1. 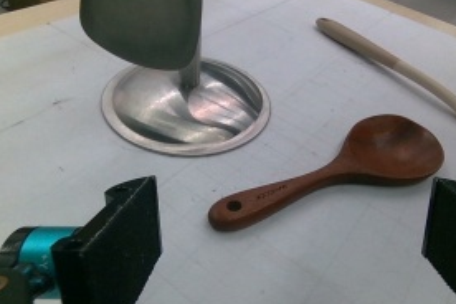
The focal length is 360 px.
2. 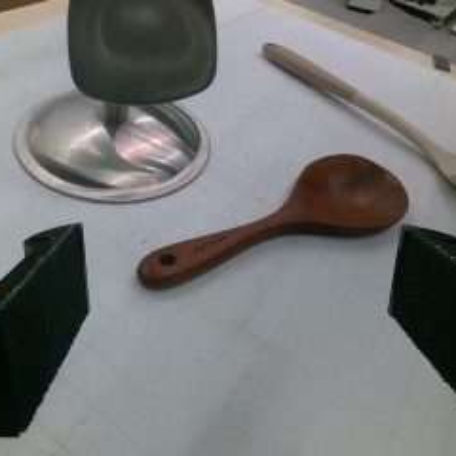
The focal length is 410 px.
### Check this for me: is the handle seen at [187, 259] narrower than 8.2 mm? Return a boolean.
False

